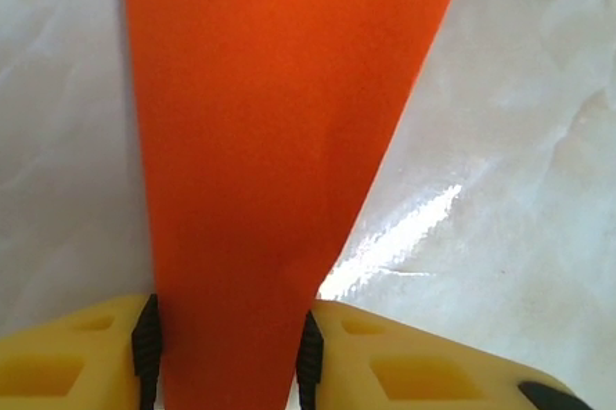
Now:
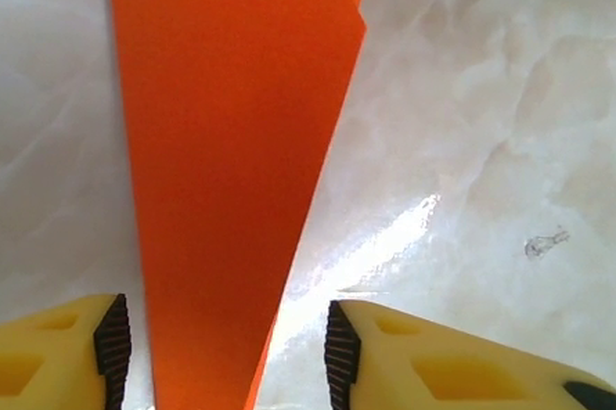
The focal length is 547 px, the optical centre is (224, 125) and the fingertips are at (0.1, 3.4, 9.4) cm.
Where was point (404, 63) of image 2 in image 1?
out of view
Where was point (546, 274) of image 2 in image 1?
out of view
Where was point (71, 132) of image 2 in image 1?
[57, 57]
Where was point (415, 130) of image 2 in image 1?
[491, 73]
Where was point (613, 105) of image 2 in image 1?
out of view
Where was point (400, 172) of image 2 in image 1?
[470, 125]
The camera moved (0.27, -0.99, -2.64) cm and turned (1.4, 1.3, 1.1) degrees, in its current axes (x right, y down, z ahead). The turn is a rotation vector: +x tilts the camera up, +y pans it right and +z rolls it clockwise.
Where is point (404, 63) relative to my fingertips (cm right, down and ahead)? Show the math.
Match in image 1: out of view, so can't triangulate
Depth by eye ≈ 13.3 cm
Right of the camera = (x - centre x) * depth / focal length = (404 - 224) * 13.3 / 547 = 4.4 cm
Down from the camera = (y - centre y) * depth / focal length = (63 - 125) * 13.3 / 547 = -1.5 cm
Offset = (right, down, depth) - fingertips = (4.4, -1.5, 13.3) - (0.1, 3.4, 9.4) = (4.3, -4.9, 3.9) cm
Between the fingers? no
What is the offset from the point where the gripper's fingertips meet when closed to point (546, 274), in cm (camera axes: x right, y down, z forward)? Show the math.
Match in image 1: out of view, so can't triangulate
Depth by eye ≈ 14.6 cm
Right of the camera = (x - centre x) * depth / focal length = (546 - 224) * 14.6 / 547 = 8.6 cm
Down from the camera = (y - centre y) * depth / focal length = (274 - 125) * 14.6 / 547 = 4.0 cm
Offset = (right, down, depth) - fingertips = (8.6, 4.0, 14.6) - (0.1, 3.4, 9.4) = (8.5, 0.6, 5.2) cm
Between the fingers? no
